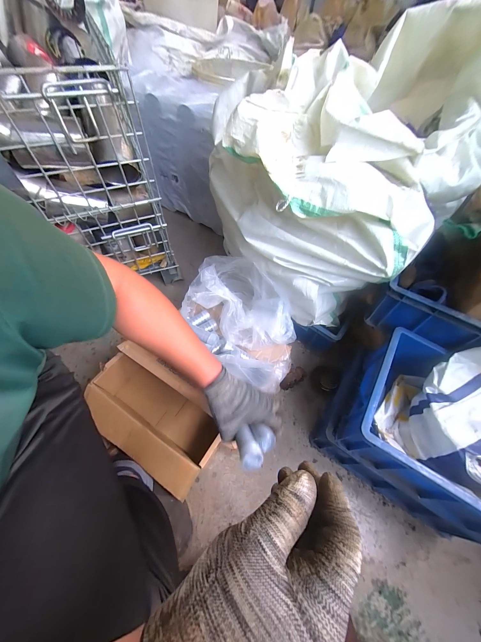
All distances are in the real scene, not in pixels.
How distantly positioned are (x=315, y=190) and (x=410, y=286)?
304 millimetres

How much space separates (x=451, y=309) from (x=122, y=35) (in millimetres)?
1493

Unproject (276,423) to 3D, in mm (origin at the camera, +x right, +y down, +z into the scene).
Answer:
(63, 179, 404)

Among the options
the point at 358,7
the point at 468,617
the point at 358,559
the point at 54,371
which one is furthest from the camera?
the point at 358,7

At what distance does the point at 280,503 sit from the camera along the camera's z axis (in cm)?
15.7

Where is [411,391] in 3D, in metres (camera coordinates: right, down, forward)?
(0.439, 0.180, 0.596)

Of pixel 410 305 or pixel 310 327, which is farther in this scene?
pixel 310 327

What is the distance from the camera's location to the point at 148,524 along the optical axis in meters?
0.309

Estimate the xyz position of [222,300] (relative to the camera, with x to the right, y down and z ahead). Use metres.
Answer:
(-0.053, -0.061, 0.689)

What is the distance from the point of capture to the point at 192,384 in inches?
24.02

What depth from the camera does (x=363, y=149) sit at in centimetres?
40.9

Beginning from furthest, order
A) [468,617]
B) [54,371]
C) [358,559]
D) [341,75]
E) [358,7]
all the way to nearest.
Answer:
1. [358,7]
2. [468,617]
3. [341,75]
4. [54,371]
5. [358,559]

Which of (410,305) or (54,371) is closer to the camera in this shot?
(54,371)

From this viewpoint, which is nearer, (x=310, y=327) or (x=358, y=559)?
(x=358, y=559)

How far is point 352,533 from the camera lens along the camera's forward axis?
152 millimetres

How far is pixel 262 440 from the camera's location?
38.7 centimetres

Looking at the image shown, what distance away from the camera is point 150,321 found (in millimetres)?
379

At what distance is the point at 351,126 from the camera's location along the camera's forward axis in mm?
378

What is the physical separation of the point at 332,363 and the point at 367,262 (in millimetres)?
405

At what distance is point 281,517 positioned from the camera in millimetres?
150

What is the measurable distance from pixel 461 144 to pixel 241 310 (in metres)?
0.584

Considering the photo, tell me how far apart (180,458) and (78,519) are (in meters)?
0.298

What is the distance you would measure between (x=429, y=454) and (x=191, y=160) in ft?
3.877
